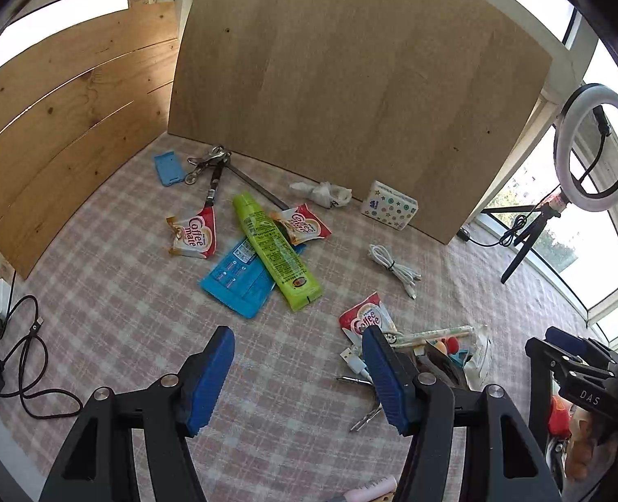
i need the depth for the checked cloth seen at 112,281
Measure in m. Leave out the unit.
0.212
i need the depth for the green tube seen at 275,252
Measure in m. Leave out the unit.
0.277
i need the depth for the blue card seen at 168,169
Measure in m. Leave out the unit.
0.320
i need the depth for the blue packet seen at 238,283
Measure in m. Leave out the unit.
0.253
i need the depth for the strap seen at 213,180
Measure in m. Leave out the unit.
0.317
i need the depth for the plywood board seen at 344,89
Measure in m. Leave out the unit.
0.286
